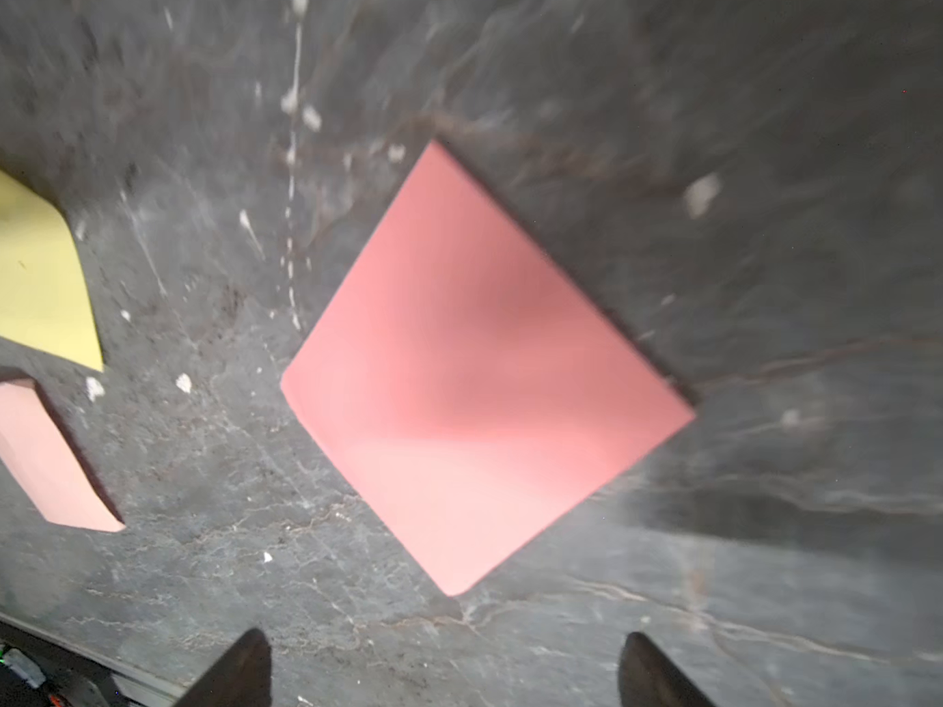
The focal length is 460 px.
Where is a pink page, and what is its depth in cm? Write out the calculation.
Location: (480, 376)
Edges: (349, 271), (575, 506)
Span in pixels = √((575 - 349)² + (506 - 271)²) = 326 px
Real span ≈ 8.0 cm
Distance = focal length × real span / span in pixels = 460 × 8.0 / 326 = 11.3 cm
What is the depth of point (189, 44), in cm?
10.6
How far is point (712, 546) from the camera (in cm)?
11.1
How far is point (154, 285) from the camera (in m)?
0.143
